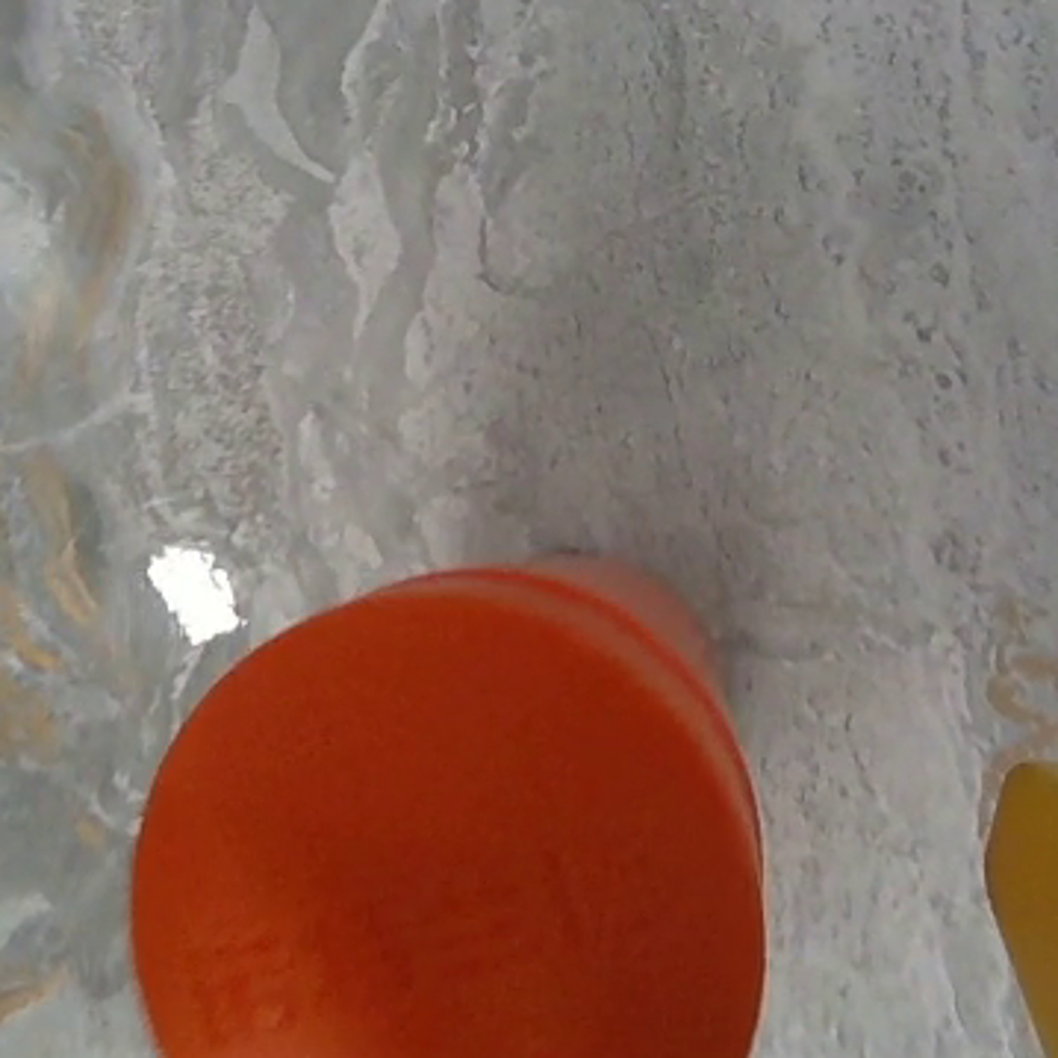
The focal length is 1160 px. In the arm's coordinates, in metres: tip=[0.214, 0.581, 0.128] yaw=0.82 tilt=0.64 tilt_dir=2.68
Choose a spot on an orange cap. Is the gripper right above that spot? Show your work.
Orange cap: at (449, 864)
Where the gripper would land: (456, 829)
Error right in the image ≈ 0.001 m
Error up in the image ≈ -0.001 m
Image right, in the arm's axes = (cos(yaw), sin(yaw)) = (cos(0.82), sin(0.82)) = (0.682, 0.731)
Image up, in the arm's axes = (-sin(yaw), cos(yaw)) = (-0.731, 0.682)
Move = error right · image right + error up · image up = 0.001 · (0.682, 0.731) + (-0.001) · (-0.731, 0.682) = (0.001, 0.000) m
Goal = tip + move = (0.214, 0.581) + (0.001, 0.000) = (0.215, 0.581) m
Distance to move = √(0.001² + 0.000²) = 0.001 m
Lined up (within 0.02 m)? 0.001 < 0.02, so yes
